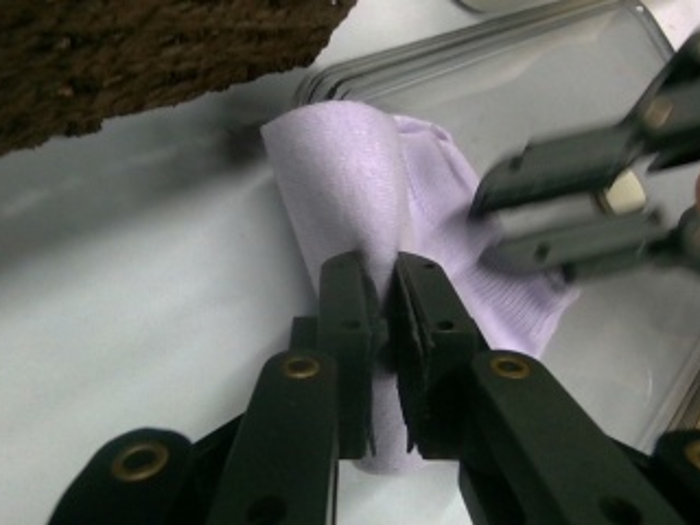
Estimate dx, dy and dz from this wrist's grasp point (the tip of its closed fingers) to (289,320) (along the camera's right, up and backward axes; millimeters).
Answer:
(-23, -9, -22)

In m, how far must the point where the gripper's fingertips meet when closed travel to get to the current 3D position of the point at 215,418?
0.05

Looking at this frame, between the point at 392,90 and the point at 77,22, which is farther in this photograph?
the point at 392,90

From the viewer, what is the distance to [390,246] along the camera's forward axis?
0.311ft

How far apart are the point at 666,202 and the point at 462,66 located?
14.7cm

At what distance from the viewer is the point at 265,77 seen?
0.506 feet

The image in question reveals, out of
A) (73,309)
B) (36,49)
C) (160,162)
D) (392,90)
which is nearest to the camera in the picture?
(36,49)

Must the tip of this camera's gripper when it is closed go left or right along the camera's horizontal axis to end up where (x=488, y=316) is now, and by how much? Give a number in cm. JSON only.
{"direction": "right", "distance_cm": 2.9}

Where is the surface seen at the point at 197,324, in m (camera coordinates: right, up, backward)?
(-0.040, -0.016, -0.123)

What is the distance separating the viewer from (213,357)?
123 millimetres

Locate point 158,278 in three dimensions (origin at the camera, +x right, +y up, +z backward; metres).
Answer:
(-0.050, -0.004, -0.121)

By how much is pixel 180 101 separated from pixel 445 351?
4.21 inches

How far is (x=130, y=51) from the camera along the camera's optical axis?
0.341 ft

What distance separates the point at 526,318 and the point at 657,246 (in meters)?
0.04

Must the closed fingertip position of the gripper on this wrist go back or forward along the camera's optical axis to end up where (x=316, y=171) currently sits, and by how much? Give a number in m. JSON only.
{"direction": "back", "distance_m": 0.020}

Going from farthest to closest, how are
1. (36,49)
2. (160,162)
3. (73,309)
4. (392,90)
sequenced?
(392,90), (160,162), (73,309), (36,49)

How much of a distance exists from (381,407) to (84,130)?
98mm

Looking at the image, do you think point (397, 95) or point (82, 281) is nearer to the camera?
point (82, 281)

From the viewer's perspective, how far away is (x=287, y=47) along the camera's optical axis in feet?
0.47

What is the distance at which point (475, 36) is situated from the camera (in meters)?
0.22

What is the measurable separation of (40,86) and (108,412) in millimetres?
73

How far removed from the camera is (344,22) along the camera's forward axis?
181 mm

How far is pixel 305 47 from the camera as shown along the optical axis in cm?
14.9

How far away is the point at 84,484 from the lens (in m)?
0.05

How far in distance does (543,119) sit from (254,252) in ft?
0.54

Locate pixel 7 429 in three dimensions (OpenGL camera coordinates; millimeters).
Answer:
(-73, -36, -98)
